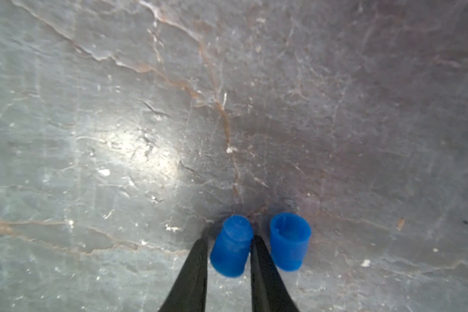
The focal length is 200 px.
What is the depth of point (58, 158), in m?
0.089
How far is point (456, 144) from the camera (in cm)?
8.1
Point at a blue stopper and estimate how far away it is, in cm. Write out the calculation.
Location: (231, 247)
Endpoints: (215, 240), (249, 250)
Size in pixels = √((249 - 215)² + (250 - 240)²) = 35 px
Actual size ≈ 1.5 cm
Distance from the camera = focal length × actual size / size in pixels = 200 × 1.5 / 35 = 8.6 cm
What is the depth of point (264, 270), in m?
0.076
